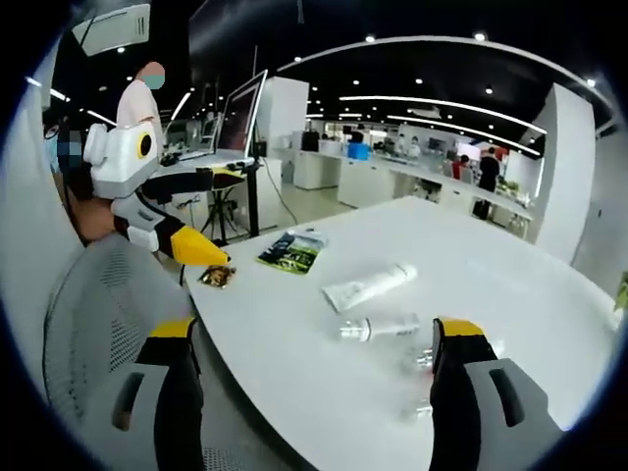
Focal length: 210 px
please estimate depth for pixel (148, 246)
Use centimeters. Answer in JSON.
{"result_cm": 13}
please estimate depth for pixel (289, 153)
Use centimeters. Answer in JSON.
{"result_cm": 422}
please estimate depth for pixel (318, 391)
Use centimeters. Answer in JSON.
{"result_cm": 19}
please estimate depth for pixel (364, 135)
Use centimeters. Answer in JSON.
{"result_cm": 504}
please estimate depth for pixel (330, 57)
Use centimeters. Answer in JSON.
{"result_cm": 294}
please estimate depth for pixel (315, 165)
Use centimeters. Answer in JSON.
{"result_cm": 376}
